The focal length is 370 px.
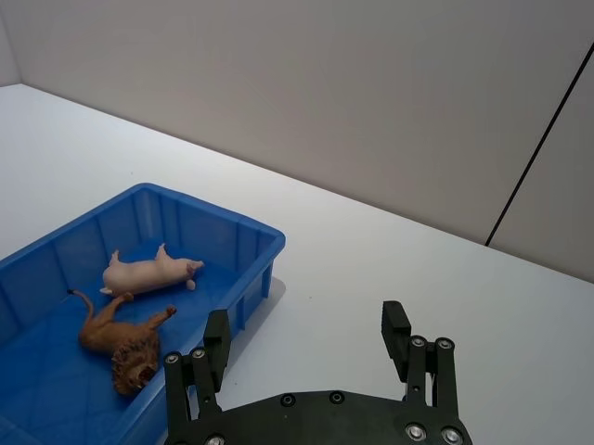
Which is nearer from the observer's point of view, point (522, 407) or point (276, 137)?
point (522, 407)

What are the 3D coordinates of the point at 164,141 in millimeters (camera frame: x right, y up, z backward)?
(-231, 145, -648)

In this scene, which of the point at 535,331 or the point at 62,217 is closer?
the point at 535,331

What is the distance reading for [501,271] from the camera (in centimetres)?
45.7

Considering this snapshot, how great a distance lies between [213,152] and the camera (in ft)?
2.077

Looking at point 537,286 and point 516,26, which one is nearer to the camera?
point 516,26

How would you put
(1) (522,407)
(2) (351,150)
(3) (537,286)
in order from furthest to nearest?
(2) (351,150) → (3) (537,286) → (1) (522,407)

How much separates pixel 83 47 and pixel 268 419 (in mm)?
772

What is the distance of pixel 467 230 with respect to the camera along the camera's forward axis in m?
0.507

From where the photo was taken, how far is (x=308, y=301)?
1.246ft

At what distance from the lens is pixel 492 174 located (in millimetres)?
458

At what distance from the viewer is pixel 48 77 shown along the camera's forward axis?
0.745 meters

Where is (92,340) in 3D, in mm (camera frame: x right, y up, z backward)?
(-164, -96, -294)

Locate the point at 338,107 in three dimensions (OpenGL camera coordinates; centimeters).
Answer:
(6.1, 16.1, -50.6)

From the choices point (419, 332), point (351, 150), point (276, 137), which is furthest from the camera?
point (276, 137)

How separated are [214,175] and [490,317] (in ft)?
1.370

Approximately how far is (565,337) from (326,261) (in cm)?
26.3

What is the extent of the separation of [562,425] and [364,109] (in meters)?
0.395

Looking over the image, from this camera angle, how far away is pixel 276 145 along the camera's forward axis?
58.2 centimetres

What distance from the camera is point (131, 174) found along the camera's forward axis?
545 mm

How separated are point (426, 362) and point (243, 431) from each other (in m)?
0.076

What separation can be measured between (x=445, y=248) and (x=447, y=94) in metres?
0.196

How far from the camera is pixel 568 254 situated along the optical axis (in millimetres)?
461
